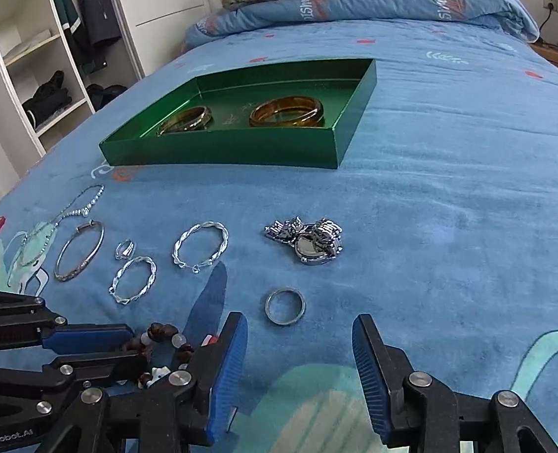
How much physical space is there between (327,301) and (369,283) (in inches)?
0.92

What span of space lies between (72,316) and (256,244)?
15.5cm

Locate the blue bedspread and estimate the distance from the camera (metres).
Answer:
(466, 201), 0.173 metres

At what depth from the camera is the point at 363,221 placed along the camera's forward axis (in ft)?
0.590

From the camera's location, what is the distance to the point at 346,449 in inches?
3.72

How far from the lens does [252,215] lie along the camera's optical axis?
0.205 metres

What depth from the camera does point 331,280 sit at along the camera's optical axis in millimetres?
156

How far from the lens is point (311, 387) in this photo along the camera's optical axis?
11.8 cm

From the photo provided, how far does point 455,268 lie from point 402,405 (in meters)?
0.102

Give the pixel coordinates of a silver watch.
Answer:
[308,237]

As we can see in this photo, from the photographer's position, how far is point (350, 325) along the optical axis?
0.441 feet

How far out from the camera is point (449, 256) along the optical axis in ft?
0.483

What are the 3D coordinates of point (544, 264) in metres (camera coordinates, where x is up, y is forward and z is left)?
(-0.020, 0.122, -0.150)

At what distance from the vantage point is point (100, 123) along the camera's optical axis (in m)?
0.592

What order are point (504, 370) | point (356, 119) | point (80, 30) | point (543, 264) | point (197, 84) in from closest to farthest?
point (504, 370) → point (543, 264) → point (356, 119) → point (197, 84) → point (80, 30)

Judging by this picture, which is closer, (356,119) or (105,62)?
(356,119)

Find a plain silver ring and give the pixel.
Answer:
[286, 300]

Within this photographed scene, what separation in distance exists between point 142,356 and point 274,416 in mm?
76

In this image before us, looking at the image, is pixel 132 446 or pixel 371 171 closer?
pixel 132 446

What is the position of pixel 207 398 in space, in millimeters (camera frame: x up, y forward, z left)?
(-44, 68, 19)
